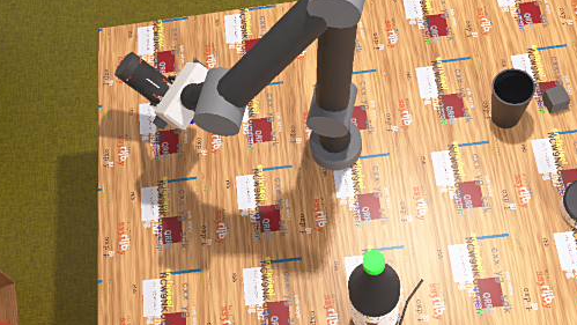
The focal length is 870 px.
farther from lens, the bottle at (374, 297) or the cup at (510, 91): The cup
the cube at (556, 98) z-depth: 1.5 m
camera depth of the spot at (485, 13): 1.7 m
Euclidean distance the cup at (510, 91) to the bottle at (374, 297): 0.5 m
distance from camera to the spot at (242, 91): 1.2 m
